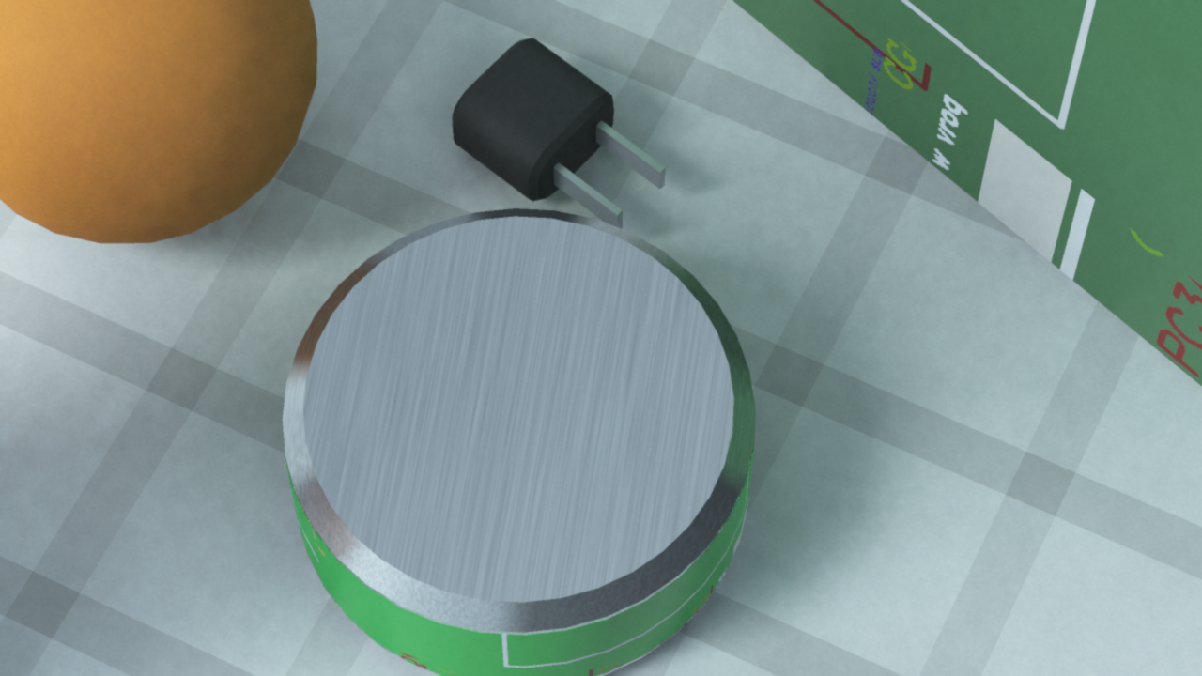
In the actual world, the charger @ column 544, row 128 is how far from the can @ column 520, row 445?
About 78 mm
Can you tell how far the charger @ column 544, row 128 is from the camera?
About 626 mm
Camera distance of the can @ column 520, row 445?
About 575 mm
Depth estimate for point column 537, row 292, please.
About 589 mm
